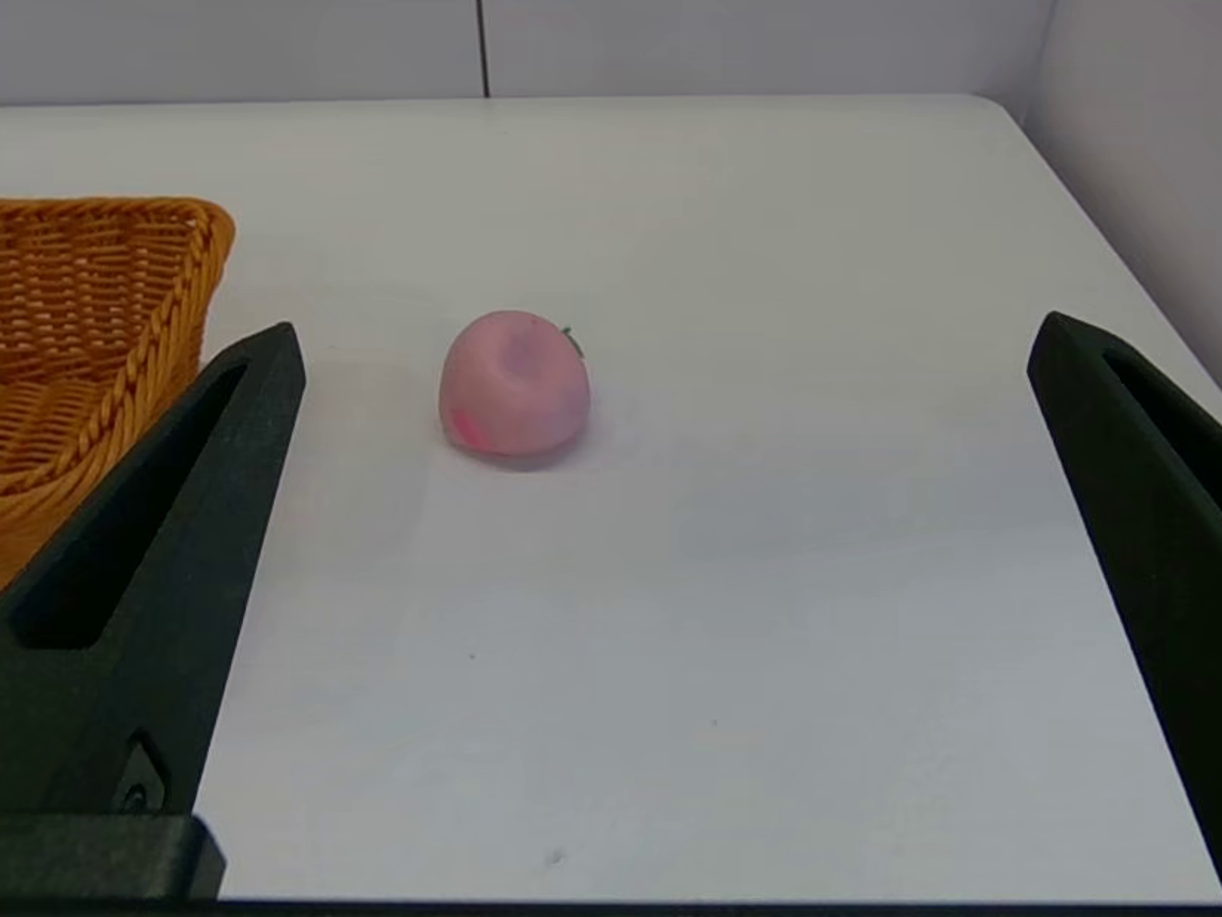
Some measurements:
How wide is the peach located at column 511, row 396 from the gripper's point of view?
[a] 58 mm [b] 30 mm
Answer: a
Distance of the peach located at column 511, row 396 from the lens?
[a] 215 mm [b] 624 mm [c] 126 mm [d] 366 mm
Answer: d
